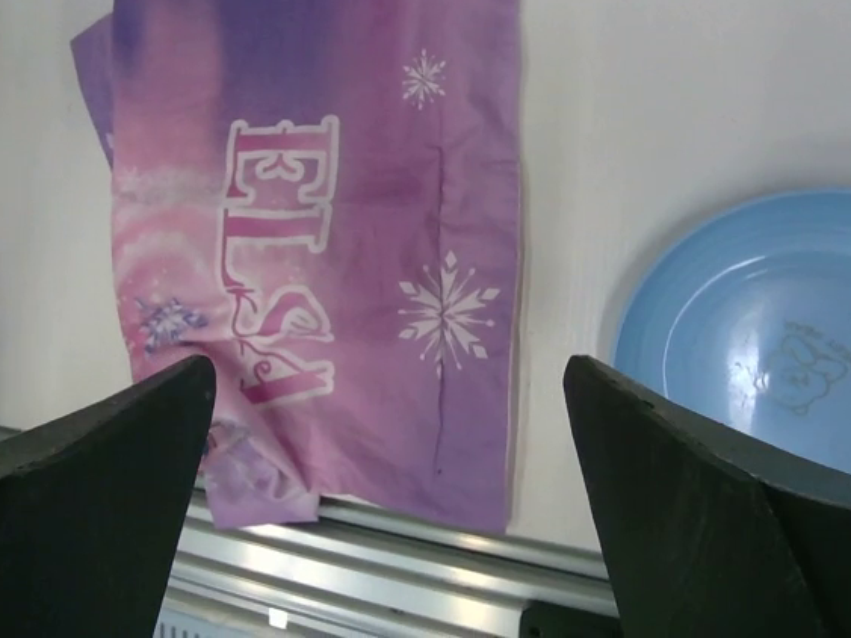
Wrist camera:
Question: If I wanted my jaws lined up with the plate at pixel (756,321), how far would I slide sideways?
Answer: Right by 7.8 inches

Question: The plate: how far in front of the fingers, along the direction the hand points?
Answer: Approximately 4.3 inches

